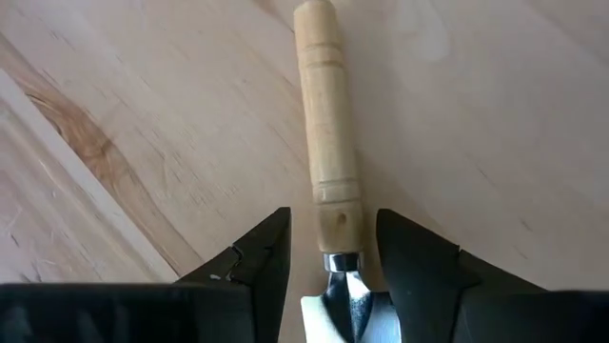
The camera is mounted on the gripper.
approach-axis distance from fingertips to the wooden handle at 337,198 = 0.5cm.
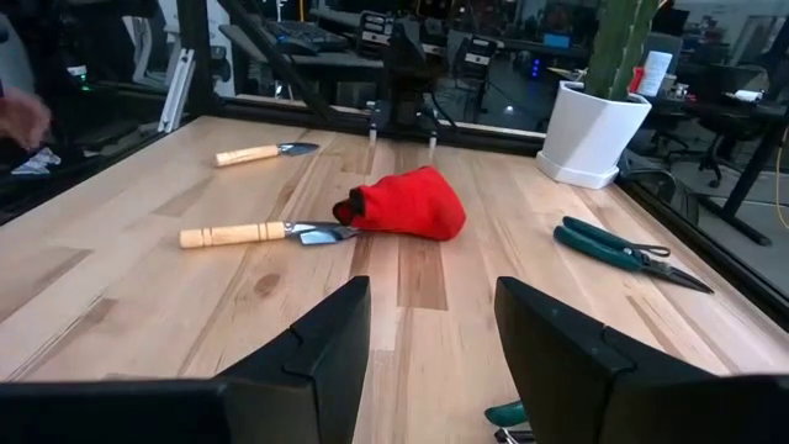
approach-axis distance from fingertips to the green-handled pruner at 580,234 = 32.5cm.
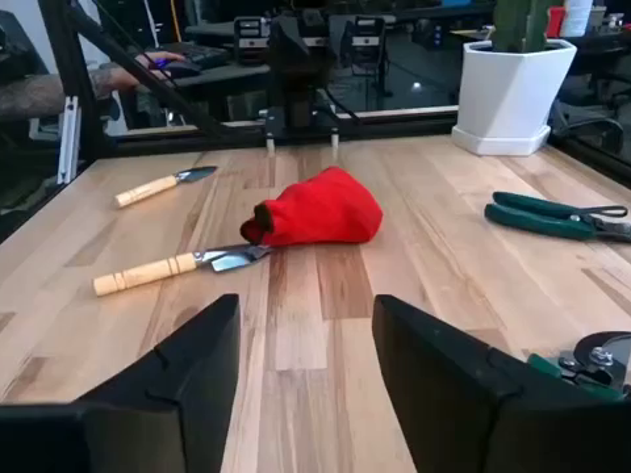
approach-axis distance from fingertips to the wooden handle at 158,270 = 26.3cm.
